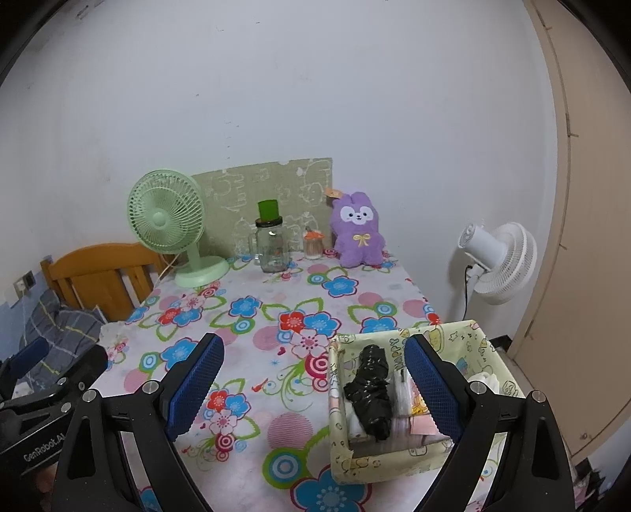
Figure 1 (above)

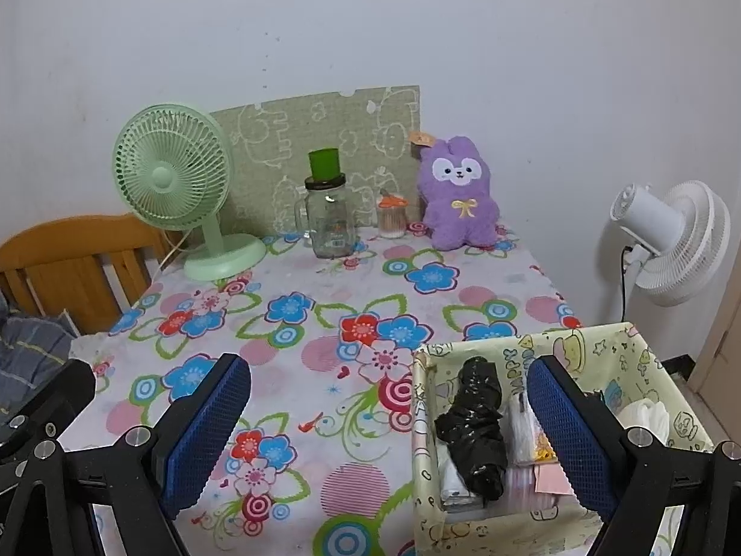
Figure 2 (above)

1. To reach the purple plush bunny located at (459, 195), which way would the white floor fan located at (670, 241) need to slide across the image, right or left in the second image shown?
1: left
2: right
1
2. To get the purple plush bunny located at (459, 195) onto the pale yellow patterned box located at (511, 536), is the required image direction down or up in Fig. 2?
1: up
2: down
2
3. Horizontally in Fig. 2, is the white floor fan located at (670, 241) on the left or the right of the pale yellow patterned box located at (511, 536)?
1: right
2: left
1
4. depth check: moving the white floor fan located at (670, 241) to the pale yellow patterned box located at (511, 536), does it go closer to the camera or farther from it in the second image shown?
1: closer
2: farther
1
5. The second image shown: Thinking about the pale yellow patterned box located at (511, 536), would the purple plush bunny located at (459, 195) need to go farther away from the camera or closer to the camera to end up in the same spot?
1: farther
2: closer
2
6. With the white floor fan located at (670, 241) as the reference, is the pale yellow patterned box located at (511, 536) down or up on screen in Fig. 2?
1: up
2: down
2
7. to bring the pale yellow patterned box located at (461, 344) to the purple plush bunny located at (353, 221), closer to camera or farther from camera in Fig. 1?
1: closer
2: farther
2
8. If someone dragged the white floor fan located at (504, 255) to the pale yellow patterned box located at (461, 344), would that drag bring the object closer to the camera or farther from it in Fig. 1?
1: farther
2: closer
2
